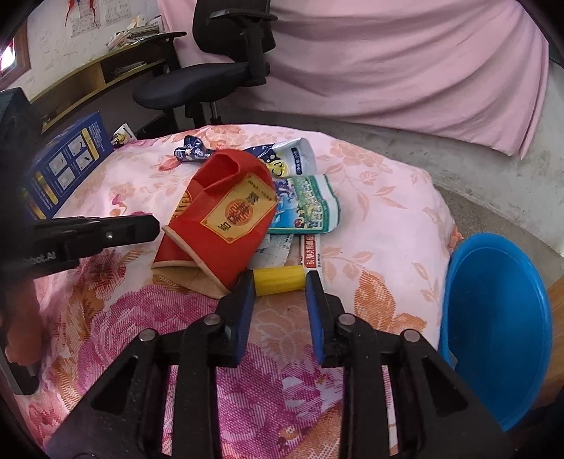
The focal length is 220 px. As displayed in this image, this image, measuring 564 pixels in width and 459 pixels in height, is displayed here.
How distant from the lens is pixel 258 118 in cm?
108.5

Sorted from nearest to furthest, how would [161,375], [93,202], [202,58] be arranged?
[161,375], [93,202], [202,58]

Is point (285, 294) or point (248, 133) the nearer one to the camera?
point (285, 294)

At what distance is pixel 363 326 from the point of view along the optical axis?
0.225 ft

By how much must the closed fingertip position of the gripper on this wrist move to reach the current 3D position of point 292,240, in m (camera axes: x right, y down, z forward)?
(0.008, -0.027, 0.016)

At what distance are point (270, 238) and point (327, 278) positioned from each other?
46 millimetres

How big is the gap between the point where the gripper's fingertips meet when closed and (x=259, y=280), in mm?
19

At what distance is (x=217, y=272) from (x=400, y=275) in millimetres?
116

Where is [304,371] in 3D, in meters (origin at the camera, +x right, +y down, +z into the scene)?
(0.013, 0.072, 0.089)

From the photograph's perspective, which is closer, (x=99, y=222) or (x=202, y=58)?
(x=99, y=222)

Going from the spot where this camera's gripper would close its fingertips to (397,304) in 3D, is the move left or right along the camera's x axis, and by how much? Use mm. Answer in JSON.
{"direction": "right", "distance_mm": 72}

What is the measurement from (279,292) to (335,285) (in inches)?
1.38

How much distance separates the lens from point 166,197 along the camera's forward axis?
17.8cm

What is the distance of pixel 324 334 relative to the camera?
0.069m

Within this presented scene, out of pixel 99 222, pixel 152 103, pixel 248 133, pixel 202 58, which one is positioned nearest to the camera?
pixel 99 222

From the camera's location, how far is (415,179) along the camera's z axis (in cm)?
19.8

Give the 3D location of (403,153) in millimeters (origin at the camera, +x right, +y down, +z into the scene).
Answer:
(607, -352, 889)

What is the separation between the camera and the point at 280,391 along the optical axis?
82mm

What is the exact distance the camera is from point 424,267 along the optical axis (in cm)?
13.0

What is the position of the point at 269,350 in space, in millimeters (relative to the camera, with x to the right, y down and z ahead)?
(-4, 62, 96)

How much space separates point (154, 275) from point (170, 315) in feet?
0.106

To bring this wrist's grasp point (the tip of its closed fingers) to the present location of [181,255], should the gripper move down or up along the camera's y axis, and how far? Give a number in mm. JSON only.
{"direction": "up", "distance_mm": 19}

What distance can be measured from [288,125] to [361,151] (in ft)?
3.075

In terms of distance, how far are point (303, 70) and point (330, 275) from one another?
2.992ft

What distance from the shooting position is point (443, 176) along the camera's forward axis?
854 millimetres

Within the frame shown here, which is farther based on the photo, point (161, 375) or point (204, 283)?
point (204, 283)

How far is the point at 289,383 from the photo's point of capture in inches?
3.36
